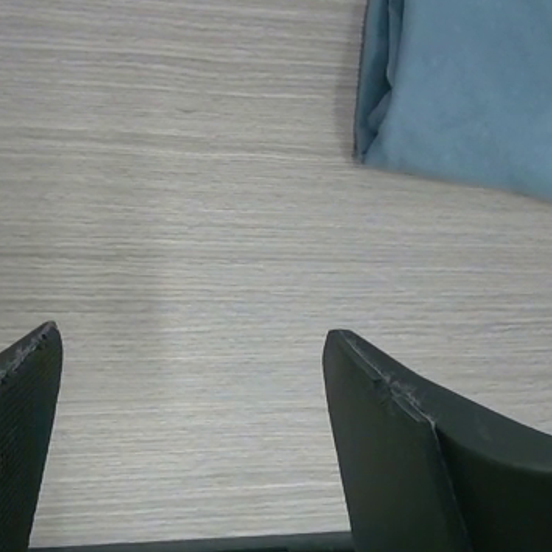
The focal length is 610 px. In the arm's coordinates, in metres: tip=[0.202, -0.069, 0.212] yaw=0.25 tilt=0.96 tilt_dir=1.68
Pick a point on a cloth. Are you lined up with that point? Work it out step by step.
Cloth: pixel (537, 45)
Going straight down, the gripper lands at: (133, 321)
Error right in the image ≈ 0.234 m
Error up in the image ≈ 0.162 m
Image right, in the arm's axes = (cos(yaw), sin(yaw)) = (cos(0.25), sin(0.25)) = (0.969, 0.247)
Image up, in the arm's axes = (-sin(yaw), cos(yaw)) = (-0.247, 0.969)
Move = error right · image right + error up · image up = 0.234 · (0.969, 0.247) + 0.162 · (-0.247, 0.969) = (0.187, 0.215) m
Goal = tip + move = (0.202, -0.069) + (0.187, 0.215) = (0.389, 0.146) m
Length of the move = √(0.187² + 0.215²) = 0.285 m
Lined up (within 0.02 m)? 0.285 ≥ 0.02, so no
